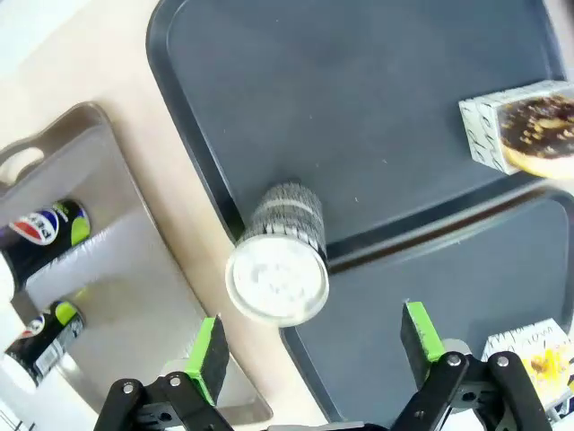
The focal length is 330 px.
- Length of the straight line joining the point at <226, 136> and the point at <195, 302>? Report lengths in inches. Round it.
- 6 in
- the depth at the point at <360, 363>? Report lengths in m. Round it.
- 0.33 m
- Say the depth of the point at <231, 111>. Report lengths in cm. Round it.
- 24 cm
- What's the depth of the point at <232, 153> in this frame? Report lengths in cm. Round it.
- 26 cm
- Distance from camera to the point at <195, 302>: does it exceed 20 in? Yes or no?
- no
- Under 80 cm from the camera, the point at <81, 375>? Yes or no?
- yes
